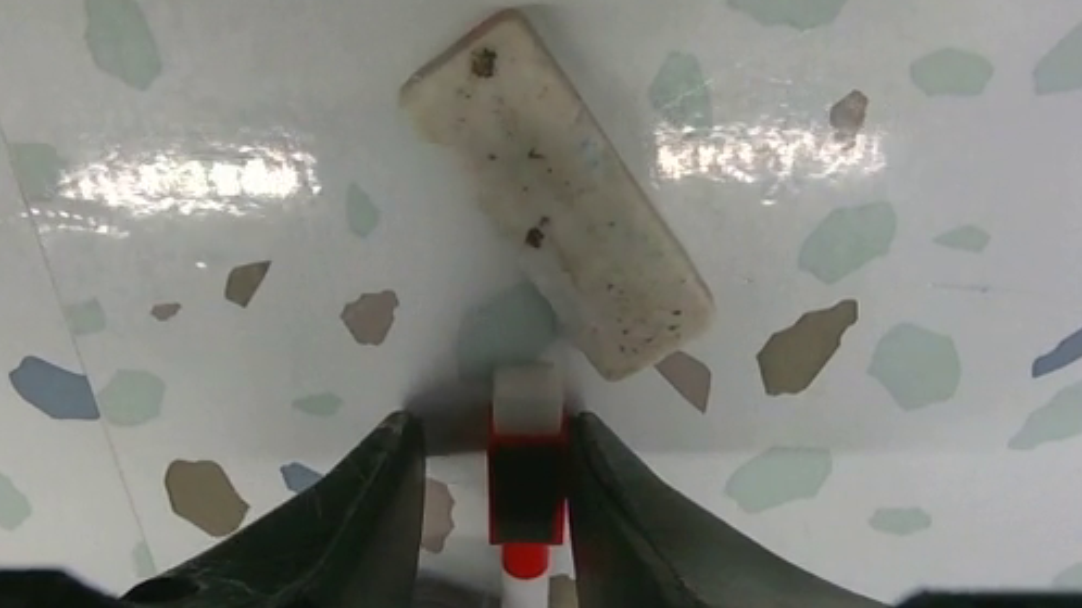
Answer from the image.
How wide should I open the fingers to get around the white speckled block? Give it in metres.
0.019 m
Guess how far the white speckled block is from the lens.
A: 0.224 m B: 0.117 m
B
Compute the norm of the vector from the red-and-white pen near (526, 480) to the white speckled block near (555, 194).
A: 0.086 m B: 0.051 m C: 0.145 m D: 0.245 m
B
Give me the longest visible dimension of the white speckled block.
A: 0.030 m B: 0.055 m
B
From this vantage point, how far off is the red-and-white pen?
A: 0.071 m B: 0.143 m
B
